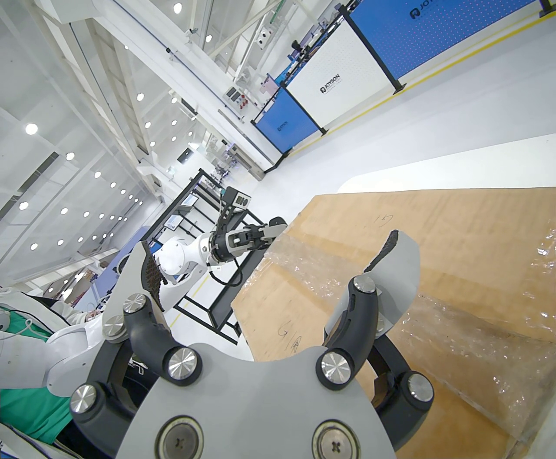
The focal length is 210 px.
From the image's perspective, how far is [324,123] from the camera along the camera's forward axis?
3411 mm

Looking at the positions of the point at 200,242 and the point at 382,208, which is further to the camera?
the point at 200,242

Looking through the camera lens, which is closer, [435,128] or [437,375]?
[437,375]

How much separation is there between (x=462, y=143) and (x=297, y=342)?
5.536 ft

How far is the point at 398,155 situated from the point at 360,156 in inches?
19.81

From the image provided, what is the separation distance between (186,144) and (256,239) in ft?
18.829

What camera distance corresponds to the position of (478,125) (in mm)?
1152

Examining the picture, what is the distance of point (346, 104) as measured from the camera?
9.669ft

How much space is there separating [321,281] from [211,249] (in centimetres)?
25.6

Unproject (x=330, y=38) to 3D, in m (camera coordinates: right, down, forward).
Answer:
(0.852, -2.288, 2.384)

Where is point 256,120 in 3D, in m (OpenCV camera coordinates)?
(-0.126, -2.166, 4.256)

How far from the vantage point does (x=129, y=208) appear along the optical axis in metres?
5.530

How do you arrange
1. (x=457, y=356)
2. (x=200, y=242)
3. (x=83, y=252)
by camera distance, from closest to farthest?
(x=457, y=356)
(x=200, y=242)
(x=83, y=252)

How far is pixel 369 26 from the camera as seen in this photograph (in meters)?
2.091

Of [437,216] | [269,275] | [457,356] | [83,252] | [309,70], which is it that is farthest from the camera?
[83,252]

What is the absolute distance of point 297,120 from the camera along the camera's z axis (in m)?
3.657

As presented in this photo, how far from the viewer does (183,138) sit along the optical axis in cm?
533.0

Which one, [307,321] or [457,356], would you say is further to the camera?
[307,321]

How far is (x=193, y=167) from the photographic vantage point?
5.290m

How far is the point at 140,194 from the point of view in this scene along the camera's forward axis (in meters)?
5.613

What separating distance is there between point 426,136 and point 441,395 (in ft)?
6.474

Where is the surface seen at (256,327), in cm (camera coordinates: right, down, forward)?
(-0.6, 12.1, 24.8)

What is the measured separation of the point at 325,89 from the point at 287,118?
3.123 ft
